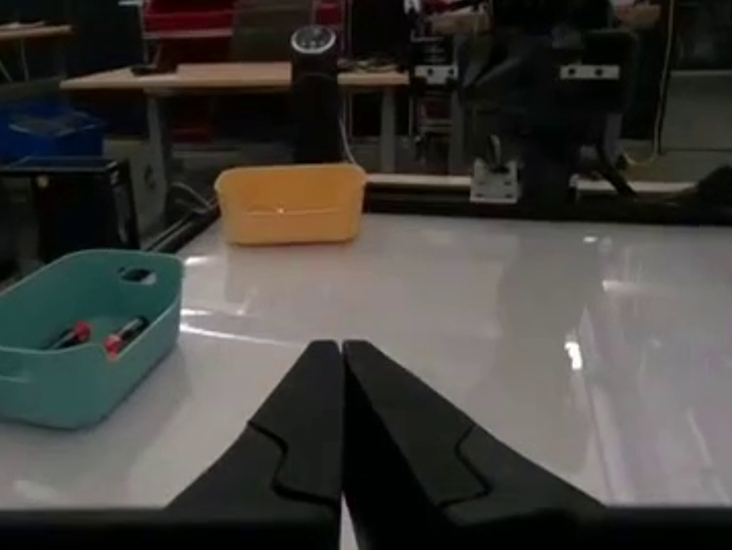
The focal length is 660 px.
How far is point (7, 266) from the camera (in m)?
2.94
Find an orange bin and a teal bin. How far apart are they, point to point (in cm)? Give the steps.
Orange bin: at (299, 219), depth: about 68.2 cm
Teal bin: at (50, 387), depth: about 37.8 cm
Difference across the image: about 19.0 cm
Depth difference = 68.2 - 37.8 = 30.4 cm
Straight-line distance = sqrt(difference across the image^2 + depth difference^2) = sqrt(19.0^2 + 30.4^2) = 35.8 cm
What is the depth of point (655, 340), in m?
0.47
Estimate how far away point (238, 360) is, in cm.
47.2
